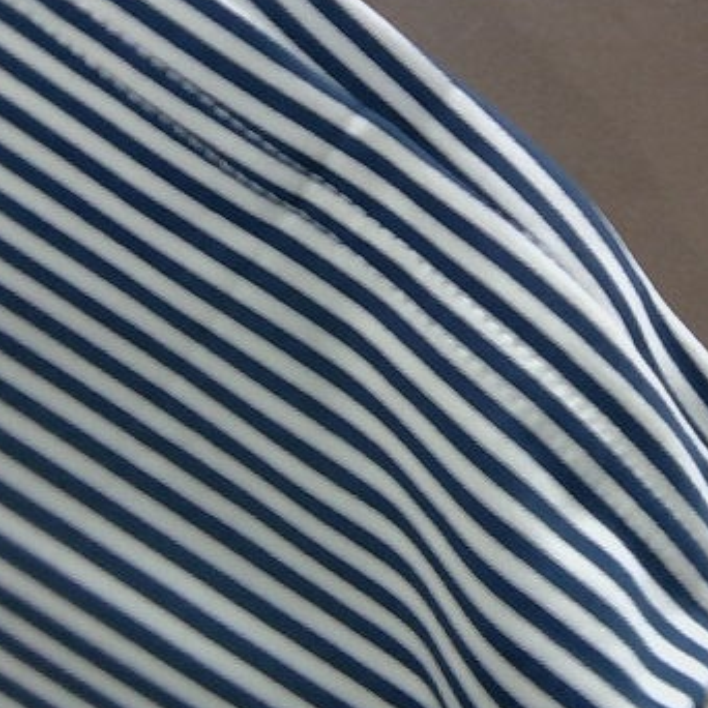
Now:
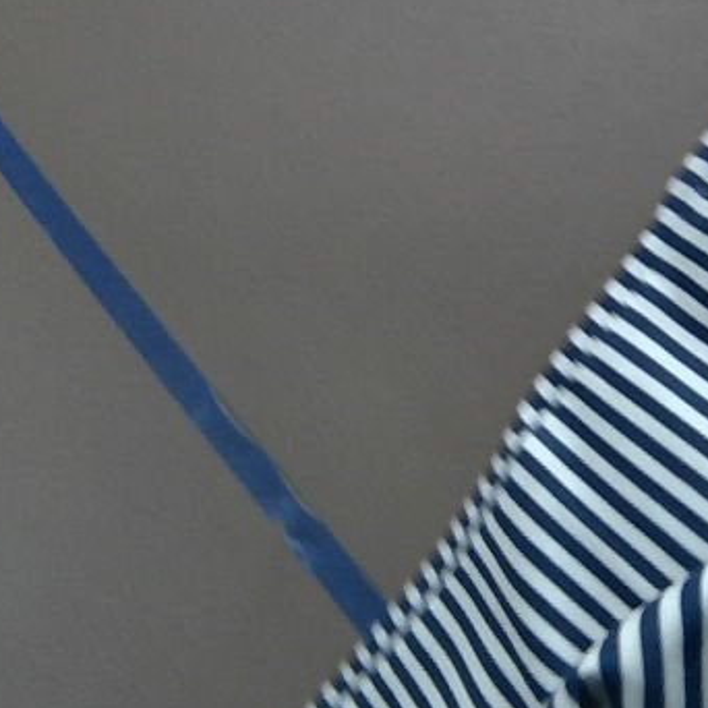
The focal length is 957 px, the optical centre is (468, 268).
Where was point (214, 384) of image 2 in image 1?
out of view
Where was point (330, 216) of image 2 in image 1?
out of view
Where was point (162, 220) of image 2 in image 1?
out of view
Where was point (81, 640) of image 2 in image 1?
out of view
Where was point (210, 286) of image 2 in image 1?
out of view
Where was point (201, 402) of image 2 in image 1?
out of view
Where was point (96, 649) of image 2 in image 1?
out of view
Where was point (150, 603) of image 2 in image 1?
out of view
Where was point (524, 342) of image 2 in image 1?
out of view
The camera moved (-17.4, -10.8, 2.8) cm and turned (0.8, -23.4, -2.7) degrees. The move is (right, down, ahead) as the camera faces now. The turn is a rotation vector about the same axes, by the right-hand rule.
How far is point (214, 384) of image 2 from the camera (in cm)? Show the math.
Match in image 1: out of view, so can't triangulate
Depth by eye ≈ 23.7 cm
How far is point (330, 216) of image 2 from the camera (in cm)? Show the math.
Match in image 1: out of view, so can't triangulate
Depth by eye ≈ 23.2 cm
